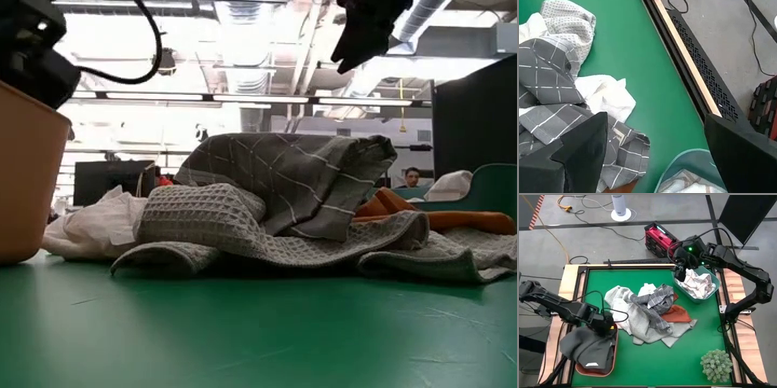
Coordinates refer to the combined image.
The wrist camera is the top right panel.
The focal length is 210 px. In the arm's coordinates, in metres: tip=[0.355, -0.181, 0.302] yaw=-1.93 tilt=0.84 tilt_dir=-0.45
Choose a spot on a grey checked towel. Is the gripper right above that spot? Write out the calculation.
Grey checked towel: pixel (521, 100)
Spot straight below the gripper: (628, 167)
Gap right in the picture ~ -0.173 m
Gap up in the picture ~ 0.089 m
Picture right, in the arm's axes = (cos(yaw), sin(yaw)) = (cos(-1.93), sin(-1.93)) = (-0.352, -0.936)
Picture up, in the arm's axes = (-sin(yaw), cos(yaw)) = (0.936, -0.352)
Move = gap right * picture right + gap up * picture up = -0.173 * (-0.352, -0.936) + 0.089 * (0.936, -0.352) = (0.144, 0.131) m
New position = tip + move = (0.355, -0.181) + (0.144, 0.131) = (0.499, -0.050) m
Distance to move = sqrt(0.144**2 + 0.131**2) = 0.195 m
Lined up (within 0.02 m)? 0.195 >= 0.02, so no
